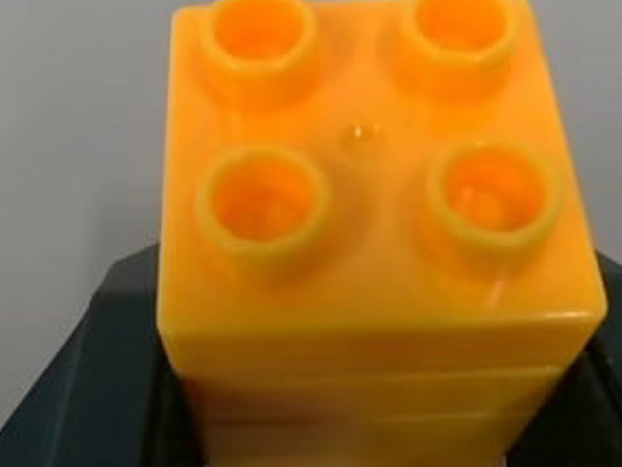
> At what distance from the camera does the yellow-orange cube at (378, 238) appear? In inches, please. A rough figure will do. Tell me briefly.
It's 3 inches away.
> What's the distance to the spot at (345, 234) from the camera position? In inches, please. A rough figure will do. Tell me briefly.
Estimated at 3 inches.
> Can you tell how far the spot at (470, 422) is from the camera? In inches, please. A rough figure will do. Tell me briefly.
About 3 inches.
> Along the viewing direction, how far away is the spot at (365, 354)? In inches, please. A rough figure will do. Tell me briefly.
The depth is 3 inches.
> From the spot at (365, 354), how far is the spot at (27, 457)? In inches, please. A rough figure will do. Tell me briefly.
1 inch or so.
